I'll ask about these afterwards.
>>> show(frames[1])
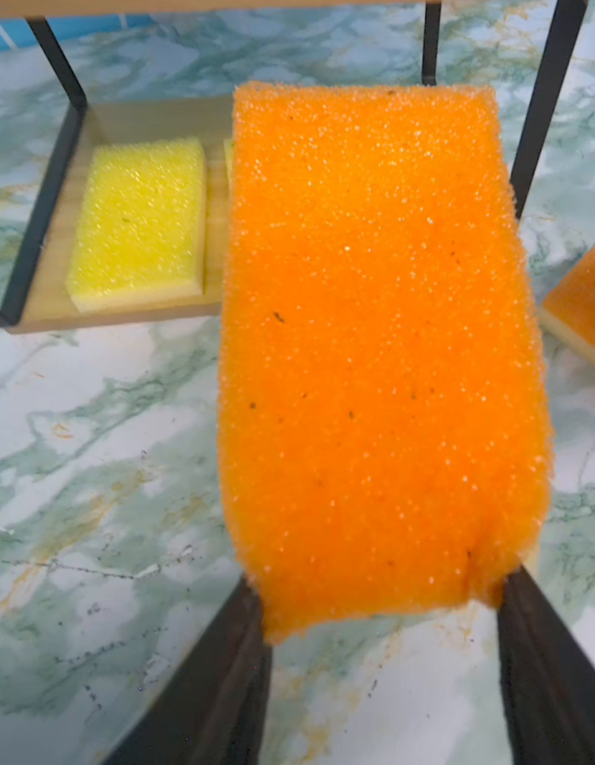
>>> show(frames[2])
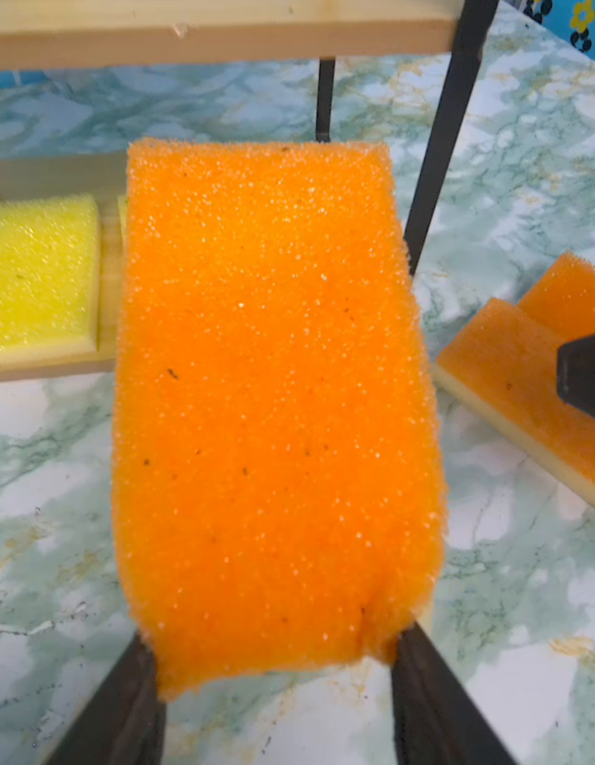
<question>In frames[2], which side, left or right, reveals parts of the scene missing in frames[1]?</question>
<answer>Right.</answer>
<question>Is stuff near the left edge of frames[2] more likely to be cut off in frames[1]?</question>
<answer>No.</answer>
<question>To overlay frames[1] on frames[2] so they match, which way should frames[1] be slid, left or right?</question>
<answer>Left.</answer>
